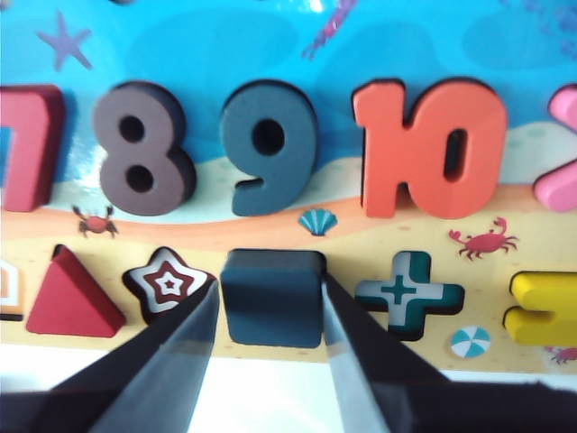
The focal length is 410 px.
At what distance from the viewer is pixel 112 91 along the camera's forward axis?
0.380ft

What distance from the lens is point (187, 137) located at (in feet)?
0.411

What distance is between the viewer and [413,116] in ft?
0.367

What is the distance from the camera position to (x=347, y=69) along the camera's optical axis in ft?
0.372

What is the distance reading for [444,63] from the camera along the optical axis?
4.35 inches

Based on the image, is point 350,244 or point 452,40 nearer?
point 452,40

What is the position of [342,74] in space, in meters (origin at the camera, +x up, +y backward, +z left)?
(0.039, -0.114, -0.013)

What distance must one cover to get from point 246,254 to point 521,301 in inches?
3.45

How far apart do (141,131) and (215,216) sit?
3.4 centimetres

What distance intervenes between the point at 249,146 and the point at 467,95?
0.059 m

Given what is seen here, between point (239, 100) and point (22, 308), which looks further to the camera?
point (22, 308)

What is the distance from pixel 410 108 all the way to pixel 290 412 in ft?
0.461

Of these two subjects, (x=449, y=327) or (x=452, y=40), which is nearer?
(x=452, y=40)

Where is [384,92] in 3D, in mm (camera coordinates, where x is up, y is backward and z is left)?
(32, -108, -24)

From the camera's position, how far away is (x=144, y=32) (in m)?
0.115

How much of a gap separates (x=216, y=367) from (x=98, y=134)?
0.115 metres

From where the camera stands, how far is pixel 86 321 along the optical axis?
0.488ft

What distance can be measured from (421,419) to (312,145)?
8.5cm

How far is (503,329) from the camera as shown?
0.141 metres

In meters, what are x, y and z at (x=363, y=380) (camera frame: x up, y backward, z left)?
(-0.025, -0.063, -0.011)

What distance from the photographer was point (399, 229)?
0.130m
